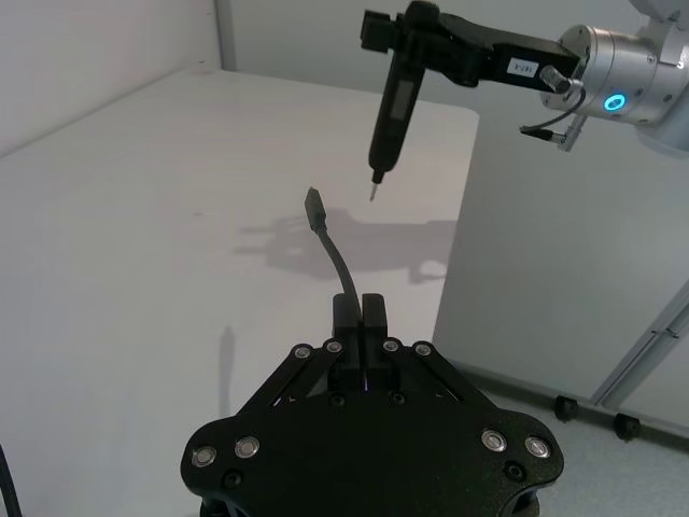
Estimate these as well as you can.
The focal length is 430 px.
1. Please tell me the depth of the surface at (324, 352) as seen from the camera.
Close to 14.8 centimeters.
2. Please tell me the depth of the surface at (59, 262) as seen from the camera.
Close to 37.1 centimeters.
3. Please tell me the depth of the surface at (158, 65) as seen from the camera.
Close to 76.1 centimeters.
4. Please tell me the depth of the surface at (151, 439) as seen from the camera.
Close to 25.9 centimeters.
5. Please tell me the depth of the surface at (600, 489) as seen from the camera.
Close to 97.3 centimeters.
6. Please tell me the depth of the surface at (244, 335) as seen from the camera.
Close to 33.3 centimeters.
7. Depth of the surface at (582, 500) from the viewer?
Roughly 94.8 centimeters.
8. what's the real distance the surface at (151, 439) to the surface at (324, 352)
Roughly 17.6 centimeters.
